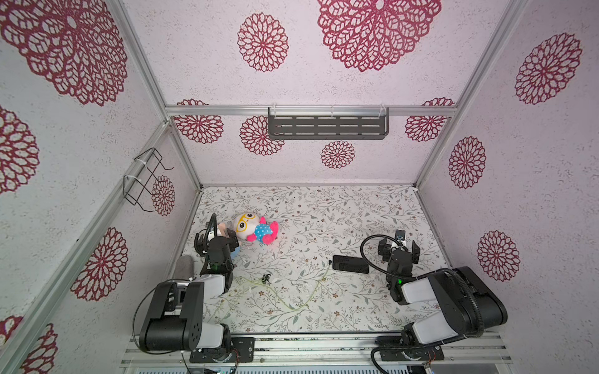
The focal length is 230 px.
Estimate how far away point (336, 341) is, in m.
0.786
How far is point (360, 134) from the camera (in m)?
0.960
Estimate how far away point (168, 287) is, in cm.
47.7
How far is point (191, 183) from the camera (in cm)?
122.0
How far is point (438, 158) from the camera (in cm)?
111.0
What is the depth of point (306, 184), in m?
1.258
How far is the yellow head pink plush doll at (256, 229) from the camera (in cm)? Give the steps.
Real size ≈ 18.6 cm
Edges: (235, 223), (277, 235)
Size in pixels = √((277 − 235)² + (235 − 223)²) = 44 px
Depth = focal length × real size / size in pixels = 230 × 18.6 / 44 = 97.2 cm
